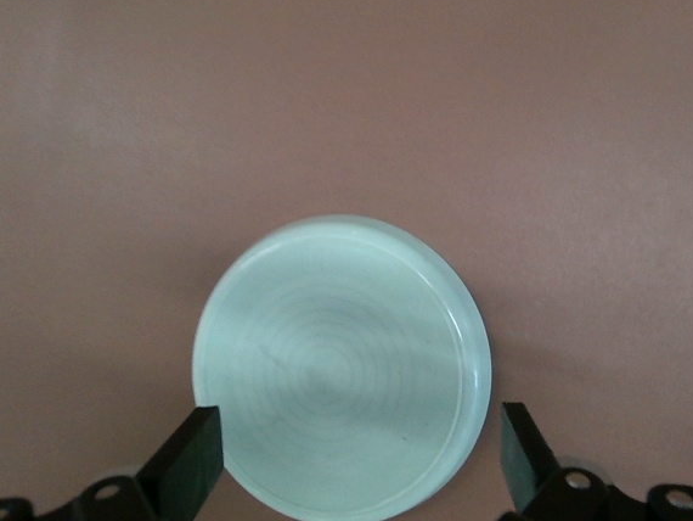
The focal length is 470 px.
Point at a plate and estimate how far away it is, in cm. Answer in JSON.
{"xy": [342, 362], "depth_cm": 26.4}
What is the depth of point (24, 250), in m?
0.33
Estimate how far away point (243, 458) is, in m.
0.27
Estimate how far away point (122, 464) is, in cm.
30.6
